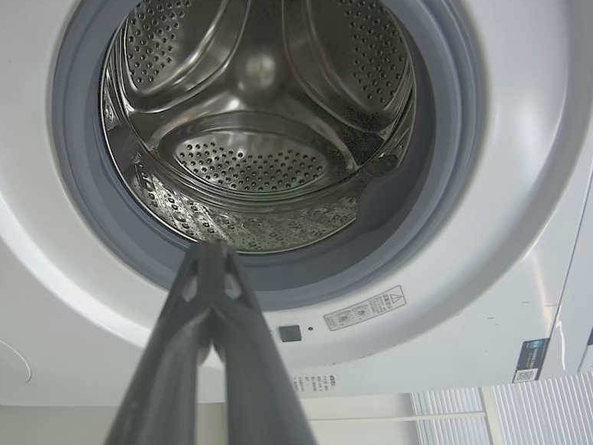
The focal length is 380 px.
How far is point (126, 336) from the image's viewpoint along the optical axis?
39.6cm

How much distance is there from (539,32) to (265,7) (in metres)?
0.415

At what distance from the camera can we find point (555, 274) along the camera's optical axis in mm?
369

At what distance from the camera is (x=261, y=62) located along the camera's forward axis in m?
0.627

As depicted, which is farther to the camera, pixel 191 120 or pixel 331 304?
pixel 191 120

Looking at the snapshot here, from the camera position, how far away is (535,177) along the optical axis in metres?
0.331

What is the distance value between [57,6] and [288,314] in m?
0.345

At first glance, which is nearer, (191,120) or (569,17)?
(569,17)

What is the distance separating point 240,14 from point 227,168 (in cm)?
26.8

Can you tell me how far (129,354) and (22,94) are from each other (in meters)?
0.297

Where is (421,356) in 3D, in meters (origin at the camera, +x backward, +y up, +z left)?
(-0.417, -0.139, -0.125)

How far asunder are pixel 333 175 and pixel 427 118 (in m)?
0.458

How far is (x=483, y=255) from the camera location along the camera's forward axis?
1.210ft

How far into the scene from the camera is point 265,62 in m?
0.628

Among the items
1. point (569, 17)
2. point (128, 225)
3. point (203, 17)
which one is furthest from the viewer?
point (203, 17)

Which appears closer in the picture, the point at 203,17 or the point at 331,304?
the point at 331,304

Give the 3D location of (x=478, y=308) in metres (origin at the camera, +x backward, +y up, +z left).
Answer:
(-0.383, -0.080, -0.164)

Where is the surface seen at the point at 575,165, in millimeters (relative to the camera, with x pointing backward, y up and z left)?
(-315, 41, -201)

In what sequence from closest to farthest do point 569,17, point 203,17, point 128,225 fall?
1. point 569,17
2. point 128,225
3. point 203,17

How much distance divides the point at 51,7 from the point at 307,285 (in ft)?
1.057

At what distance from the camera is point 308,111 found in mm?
686

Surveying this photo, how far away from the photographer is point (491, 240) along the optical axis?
361 mm

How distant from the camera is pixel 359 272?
37.9 centimetres
